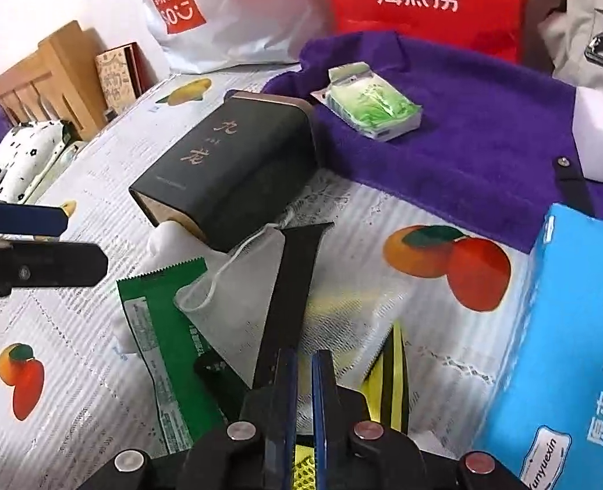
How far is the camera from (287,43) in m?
0.401

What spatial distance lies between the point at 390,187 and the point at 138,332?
19.0 cm

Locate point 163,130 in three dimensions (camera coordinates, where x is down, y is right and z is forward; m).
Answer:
(-0.137, -0.162, 0.387)

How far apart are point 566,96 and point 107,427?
47.4cm

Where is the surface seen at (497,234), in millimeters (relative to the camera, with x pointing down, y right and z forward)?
(-9, 127, 207)

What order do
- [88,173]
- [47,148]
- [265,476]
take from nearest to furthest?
[265,476] < [88,173] < [47,148]

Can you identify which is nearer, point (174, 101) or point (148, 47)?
point (174, 101)

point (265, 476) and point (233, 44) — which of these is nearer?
point (265, 476)

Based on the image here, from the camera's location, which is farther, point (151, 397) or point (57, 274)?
point (151, 397)

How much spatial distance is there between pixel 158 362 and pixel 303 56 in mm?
317

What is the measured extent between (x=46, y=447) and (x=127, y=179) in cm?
26.9

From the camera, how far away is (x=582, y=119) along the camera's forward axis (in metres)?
0.223

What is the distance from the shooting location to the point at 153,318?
18.3cm

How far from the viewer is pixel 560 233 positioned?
0.144 m

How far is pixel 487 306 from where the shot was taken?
0.188m

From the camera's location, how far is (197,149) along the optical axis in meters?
0.227

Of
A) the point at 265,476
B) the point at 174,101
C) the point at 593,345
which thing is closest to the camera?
the point at 265,476

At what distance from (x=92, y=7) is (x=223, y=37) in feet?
2.007

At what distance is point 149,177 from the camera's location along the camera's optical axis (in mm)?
222

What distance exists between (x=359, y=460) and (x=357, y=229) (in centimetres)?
18.3

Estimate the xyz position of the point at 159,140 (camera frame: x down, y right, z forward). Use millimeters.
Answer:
(-121, -161, 376)

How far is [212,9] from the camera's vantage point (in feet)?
1.146

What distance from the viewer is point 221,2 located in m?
0.341
